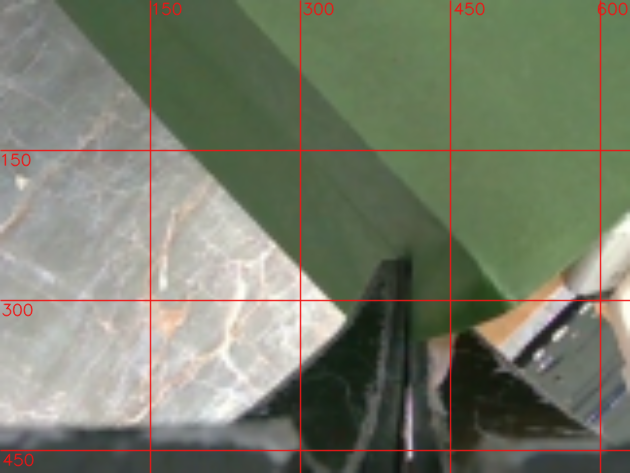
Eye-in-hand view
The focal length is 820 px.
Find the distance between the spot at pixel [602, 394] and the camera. 44.9 cm.
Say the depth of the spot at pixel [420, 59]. 9.3 cm.
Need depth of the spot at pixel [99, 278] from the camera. 32.6 cm.
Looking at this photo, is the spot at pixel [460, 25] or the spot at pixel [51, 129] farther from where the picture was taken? The spot at pixel [51, 129].
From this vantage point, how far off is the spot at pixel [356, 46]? 9.4 cm.
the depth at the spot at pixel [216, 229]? 34.0 cm.
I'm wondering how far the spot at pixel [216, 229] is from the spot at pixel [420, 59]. 25.3 cm.
